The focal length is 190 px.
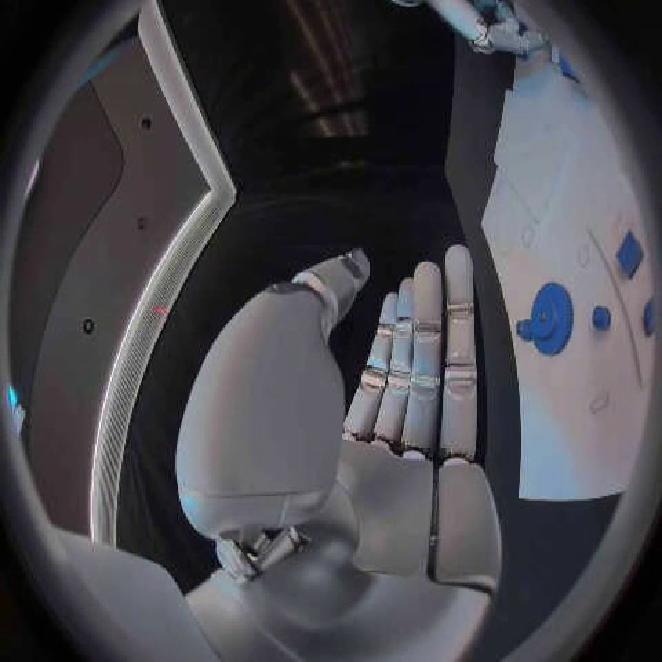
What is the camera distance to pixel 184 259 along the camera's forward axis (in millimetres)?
1074

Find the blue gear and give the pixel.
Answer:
(552, 317)

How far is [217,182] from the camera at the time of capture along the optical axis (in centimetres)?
120.4
